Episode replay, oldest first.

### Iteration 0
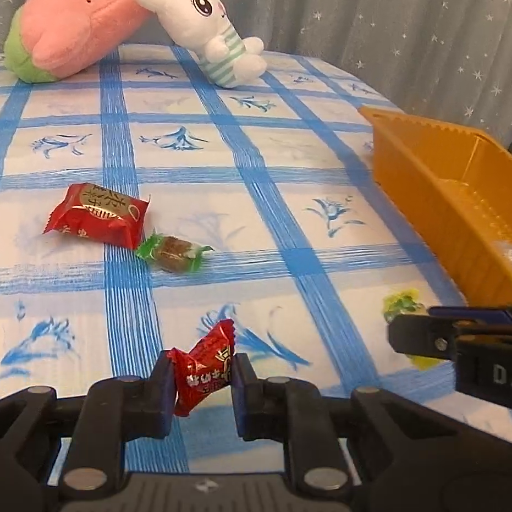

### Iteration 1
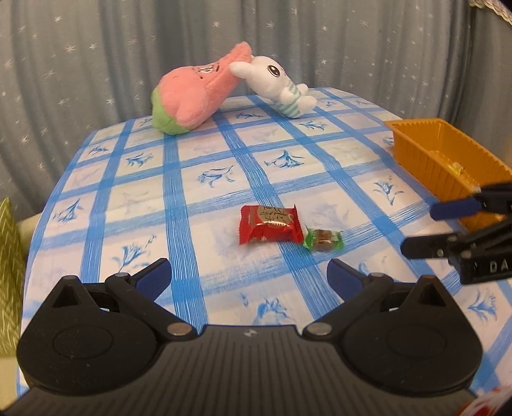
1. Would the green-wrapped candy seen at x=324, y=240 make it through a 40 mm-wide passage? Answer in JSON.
{"result": true}
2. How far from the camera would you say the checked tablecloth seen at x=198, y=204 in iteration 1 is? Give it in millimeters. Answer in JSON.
{"result_mm": 301}
